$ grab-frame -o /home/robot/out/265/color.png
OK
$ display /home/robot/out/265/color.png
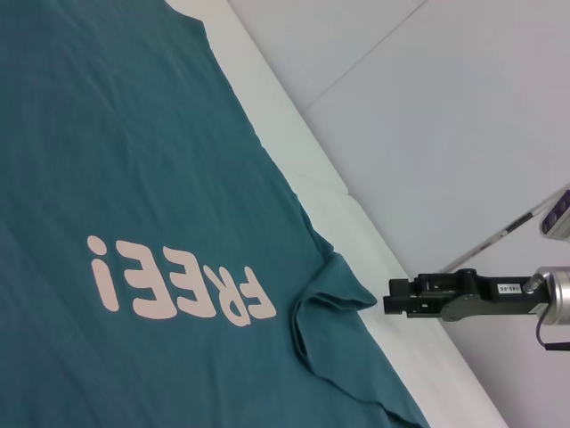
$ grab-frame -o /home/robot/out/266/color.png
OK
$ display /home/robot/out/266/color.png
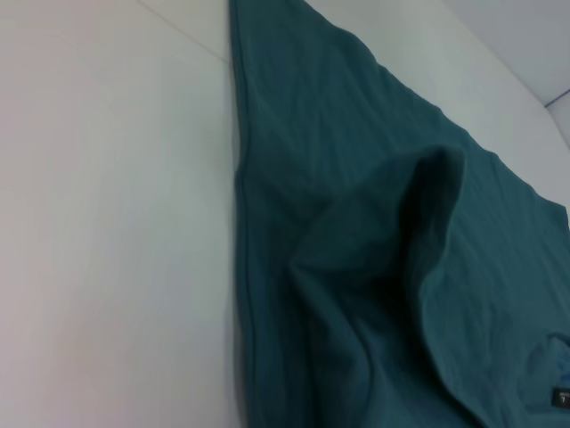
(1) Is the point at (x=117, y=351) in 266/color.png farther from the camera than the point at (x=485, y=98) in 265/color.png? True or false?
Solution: false
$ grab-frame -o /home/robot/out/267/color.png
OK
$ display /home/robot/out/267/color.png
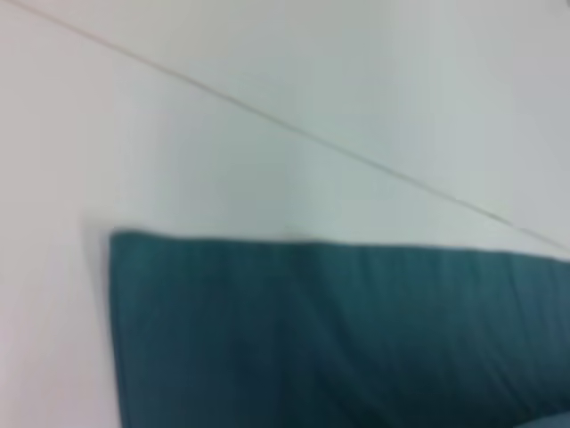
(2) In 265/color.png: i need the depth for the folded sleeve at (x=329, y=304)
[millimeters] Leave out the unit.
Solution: 510
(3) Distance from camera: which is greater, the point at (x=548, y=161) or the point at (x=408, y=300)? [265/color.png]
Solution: point at (x=548, y=161)
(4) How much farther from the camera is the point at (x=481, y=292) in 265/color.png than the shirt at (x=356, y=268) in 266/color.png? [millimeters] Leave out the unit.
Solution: 280
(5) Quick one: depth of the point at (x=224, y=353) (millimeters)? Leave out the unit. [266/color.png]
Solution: 208
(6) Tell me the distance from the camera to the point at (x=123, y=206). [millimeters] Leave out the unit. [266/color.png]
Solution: 211
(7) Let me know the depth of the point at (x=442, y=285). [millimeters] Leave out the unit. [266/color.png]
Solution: 358
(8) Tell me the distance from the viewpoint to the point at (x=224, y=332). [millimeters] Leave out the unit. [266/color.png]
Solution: 214
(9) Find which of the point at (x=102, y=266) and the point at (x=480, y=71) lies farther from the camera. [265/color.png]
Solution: point at (x=480, y=71)
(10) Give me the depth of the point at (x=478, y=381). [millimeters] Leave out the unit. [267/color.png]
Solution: 392
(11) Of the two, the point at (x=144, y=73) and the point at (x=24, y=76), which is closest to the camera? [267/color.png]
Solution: point at (x=24, y=76)
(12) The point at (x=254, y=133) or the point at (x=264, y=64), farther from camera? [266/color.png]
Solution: point at (x=264, y=64)
